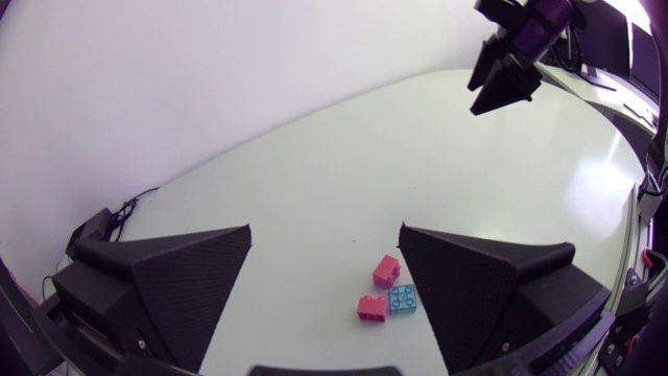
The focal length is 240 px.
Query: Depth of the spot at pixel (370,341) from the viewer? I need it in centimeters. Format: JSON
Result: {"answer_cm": 21.7}
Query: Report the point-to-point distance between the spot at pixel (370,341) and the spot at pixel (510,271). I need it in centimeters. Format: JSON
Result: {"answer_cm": 24.7}
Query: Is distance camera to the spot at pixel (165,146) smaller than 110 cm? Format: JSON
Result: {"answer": true}
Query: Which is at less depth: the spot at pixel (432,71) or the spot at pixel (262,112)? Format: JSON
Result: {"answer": "spot at pixel (262,112)"}
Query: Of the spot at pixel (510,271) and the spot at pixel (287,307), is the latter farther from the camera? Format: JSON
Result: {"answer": true}
